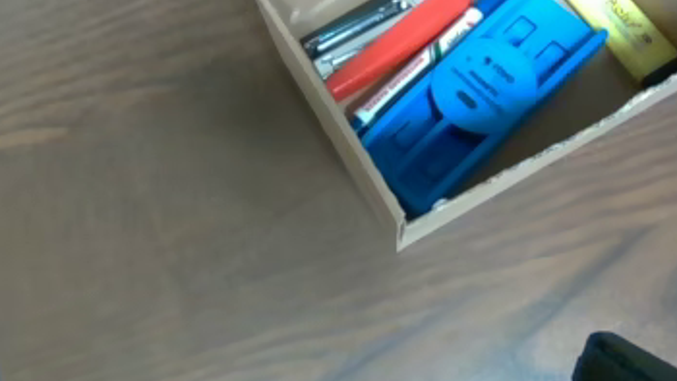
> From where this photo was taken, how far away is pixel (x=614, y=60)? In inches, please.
14.2 in
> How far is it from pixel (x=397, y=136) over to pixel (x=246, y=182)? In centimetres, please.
9.1 cm
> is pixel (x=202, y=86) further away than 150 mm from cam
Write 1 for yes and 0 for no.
1
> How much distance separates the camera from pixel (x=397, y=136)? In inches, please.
13.8 in
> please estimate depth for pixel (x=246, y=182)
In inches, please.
14.4 in
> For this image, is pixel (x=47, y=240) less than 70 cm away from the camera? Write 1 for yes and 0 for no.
1
